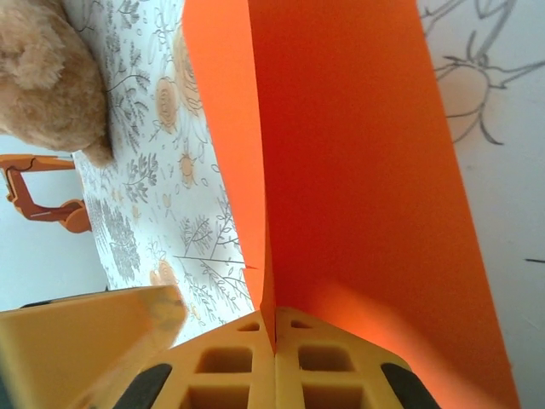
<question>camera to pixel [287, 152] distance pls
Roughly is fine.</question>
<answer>10 cm</answer>
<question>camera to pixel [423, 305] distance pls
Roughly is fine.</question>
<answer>8 cm</answer>
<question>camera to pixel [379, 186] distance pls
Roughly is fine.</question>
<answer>8 cm</answer>
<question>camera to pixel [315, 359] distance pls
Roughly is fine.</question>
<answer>7 cm</answer>
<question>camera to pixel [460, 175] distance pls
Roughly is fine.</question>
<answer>7 cm</answer>
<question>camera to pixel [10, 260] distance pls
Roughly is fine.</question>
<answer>56 cm</answer>
